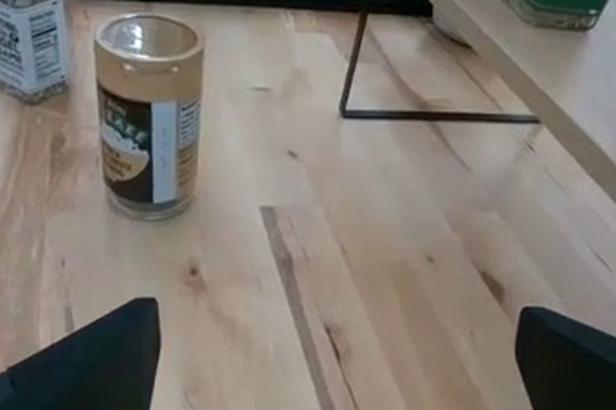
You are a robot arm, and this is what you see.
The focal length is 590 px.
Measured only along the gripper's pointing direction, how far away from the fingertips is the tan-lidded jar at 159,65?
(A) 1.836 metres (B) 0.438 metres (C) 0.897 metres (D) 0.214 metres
D
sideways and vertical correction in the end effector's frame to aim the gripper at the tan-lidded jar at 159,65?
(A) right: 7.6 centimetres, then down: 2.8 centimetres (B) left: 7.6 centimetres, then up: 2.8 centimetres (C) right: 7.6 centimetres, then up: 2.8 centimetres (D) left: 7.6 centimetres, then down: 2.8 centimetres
B
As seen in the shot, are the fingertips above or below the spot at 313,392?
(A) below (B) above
B
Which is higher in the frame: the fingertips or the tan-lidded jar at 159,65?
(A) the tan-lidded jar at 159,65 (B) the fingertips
A
